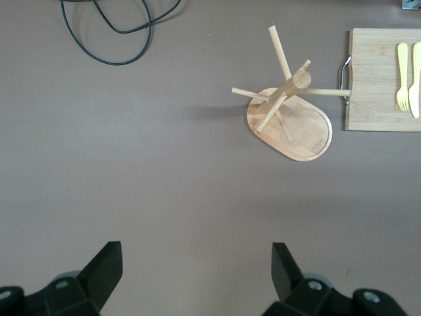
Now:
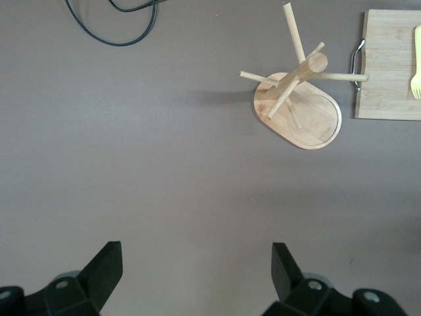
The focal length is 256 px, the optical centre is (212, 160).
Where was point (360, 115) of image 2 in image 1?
[350, 127]
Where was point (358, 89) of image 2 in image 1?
[346, 102]
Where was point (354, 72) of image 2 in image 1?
[343, 86]
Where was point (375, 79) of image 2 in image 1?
[363, 93]
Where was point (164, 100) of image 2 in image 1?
[160, 116]
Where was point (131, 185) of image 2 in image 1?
[129, 199]
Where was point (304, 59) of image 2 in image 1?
[290, 76]
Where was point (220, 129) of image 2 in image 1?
[214, 143]
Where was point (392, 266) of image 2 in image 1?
[389, 276]
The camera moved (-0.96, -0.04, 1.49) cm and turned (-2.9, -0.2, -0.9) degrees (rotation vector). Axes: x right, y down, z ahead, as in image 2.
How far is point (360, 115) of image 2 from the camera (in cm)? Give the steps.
In image 1: (350, 127)
Lens distortion: small
Corrected for the turn = (350, 127) rotated by (2.9, 0.2, 0.9) degrees = (353, 116)
Parallax in x = 353 - 360 = -7 px, too small to triangulate
Depth ≈ 59.0 cm
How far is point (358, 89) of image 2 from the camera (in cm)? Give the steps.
In image 1: (346, 102)
Lens distortion: small
Corrected for the turn = (346, 102) rotated by (2.9, 0.2, 0.9) degrees = (350, 90)
Parallax in x = 350 - 358 = -8 px, too small to triangulate
Depth ≈ 58.9 cm
